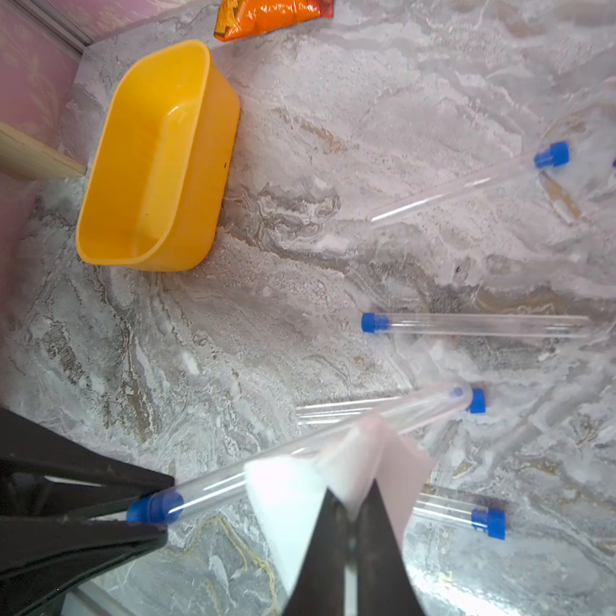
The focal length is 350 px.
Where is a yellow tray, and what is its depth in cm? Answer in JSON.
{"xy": [149, 212], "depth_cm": 45.4}
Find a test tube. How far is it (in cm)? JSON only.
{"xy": [553, 157], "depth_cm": 25.3}
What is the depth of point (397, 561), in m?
0.067
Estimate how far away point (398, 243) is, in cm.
30.3
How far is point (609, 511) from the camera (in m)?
0.208
